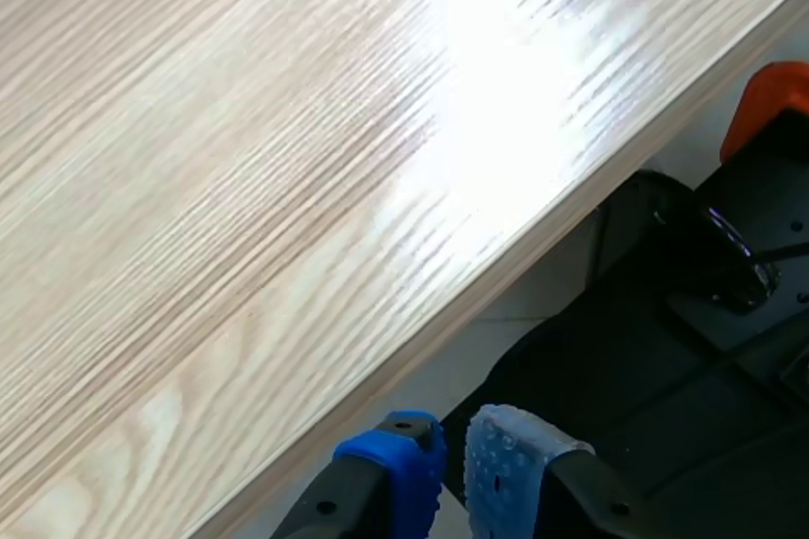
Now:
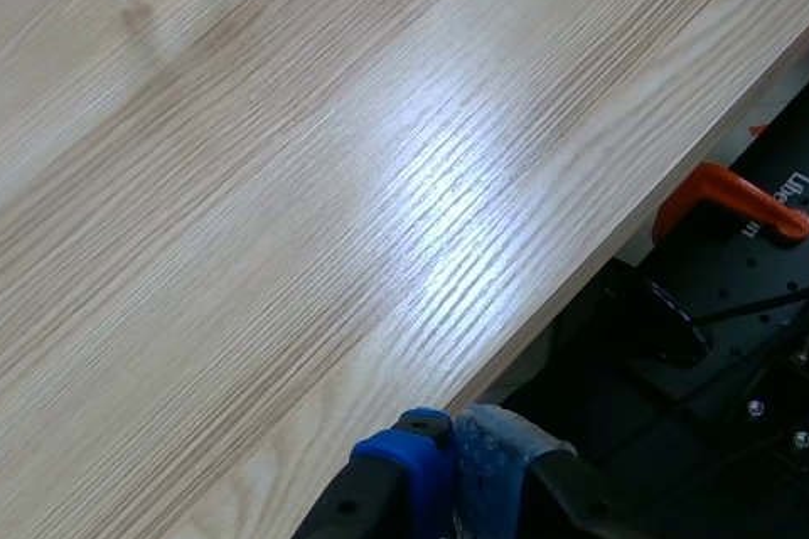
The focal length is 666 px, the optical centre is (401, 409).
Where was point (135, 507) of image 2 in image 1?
[15, 449]
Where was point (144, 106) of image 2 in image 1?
out of view
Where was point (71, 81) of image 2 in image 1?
out of view
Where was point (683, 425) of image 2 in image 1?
[728, 381]
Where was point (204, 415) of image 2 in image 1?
[104, 340]
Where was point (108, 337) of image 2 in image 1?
[7, 236]
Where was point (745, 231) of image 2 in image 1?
out of view
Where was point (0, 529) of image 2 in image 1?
out of view
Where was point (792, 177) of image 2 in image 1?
out of view
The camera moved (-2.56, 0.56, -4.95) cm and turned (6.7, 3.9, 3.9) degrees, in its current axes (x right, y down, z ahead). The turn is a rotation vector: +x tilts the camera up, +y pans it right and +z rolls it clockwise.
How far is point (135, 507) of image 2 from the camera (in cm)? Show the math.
In image 1: (15, 449)
Lens distortion: small
With the camera's turn undone = (15, 449) rotated by (-6.7, -3.9, -3.9) degrees = (-49, 561)
Disparity in x = -49 − 135 = -184 px
Pixels from centre = -49 − 401 = -450 px
Depth = (focal length × move right − pixels from centre × move ahead) ÷ disparity = (666 × (-2.56) − (-450) × (-4.95)) ÷ (-184) = (-1704.96 − 2227.5) ÷ (-184) = -3932.46 ÷ (-184) = 21.4 cm
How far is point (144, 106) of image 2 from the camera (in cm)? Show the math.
In image 1: out of view, so can't triangulate
Depth by eye ≈ 28.0 cm
